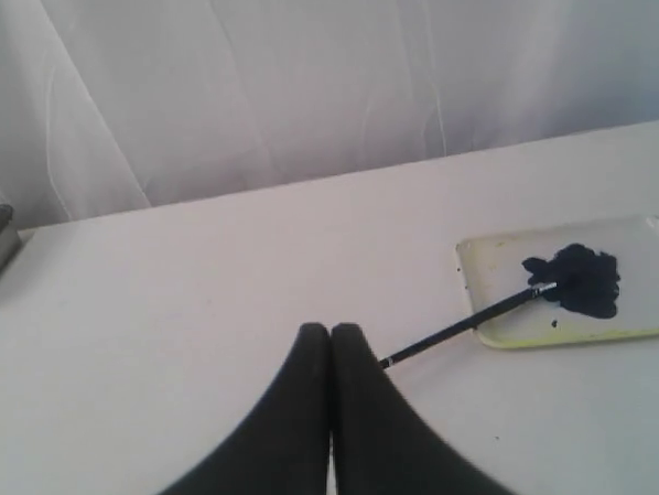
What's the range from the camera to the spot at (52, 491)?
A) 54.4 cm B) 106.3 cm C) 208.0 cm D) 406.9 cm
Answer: A
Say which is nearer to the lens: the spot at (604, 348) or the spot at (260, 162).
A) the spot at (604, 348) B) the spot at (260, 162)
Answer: A
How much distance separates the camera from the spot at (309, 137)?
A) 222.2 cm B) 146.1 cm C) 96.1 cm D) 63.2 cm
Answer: C
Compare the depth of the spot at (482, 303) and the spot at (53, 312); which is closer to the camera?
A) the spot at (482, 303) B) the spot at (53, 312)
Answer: A
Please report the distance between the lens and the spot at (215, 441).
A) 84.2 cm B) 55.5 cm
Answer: B
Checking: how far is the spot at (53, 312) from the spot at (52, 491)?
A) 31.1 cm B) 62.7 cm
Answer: A
